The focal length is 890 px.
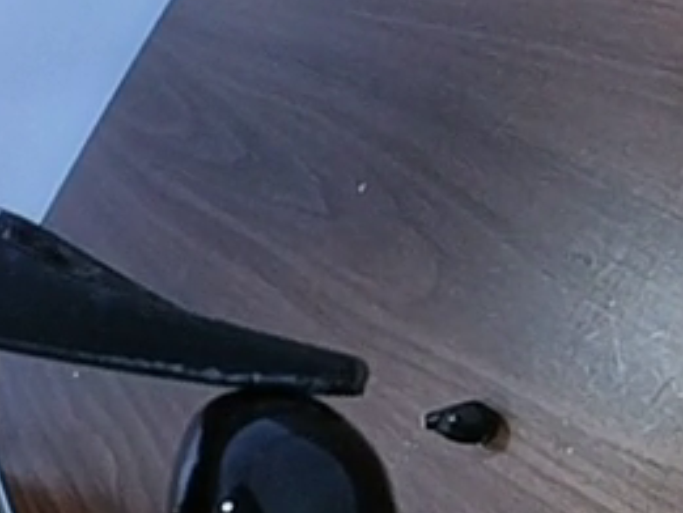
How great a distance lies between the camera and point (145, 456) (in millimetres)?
439

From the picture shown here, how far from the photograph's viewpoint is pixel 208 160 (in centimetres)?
52.1

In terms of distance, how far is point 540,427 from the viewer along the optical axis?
27.8cm

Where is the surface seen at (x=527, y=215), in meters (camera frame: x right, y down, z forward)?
(0.068, -0.014, 0.319)

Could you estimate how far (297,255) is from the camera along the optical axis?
1.359ft

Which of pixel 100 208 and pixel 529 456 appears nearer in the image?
pixel 529 456

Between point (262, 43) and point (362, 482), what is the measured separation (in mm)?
483

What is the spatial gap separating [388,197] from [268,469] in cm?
30.8

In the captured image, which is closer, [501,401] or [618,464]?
[618,464]

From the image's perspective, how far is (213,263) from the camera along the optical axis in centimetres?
47.0

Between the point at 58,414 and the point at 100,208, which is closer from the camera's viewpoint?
the point at 58,414

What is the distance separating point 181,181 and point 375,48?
0.533ft

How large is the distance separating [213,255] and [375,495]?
1.313ft

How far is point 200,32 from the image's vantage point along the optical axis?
2.011ft

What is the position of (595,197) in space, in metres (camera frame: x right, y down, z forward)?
(0.088, -0.020, 0.299)

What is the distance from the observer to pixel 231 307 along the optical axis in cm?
43.8

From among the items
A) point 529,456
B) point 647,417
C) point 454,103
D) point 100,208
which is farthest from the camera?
point 100,208

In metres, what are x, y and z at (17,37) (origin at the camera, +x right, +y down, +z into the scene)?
(-0.269, -0.179, 0.686)

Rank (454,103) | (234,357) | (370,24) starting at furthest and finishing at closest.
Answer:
(370,24) → (454,103) → (234,357)

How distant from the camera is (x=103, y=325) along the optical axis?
0.321 ft

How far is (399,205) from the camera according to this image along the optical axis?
374 millimetres

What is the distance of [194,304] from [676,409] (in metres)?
0.283

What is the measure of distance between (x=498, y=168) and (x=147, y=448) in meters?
0.232
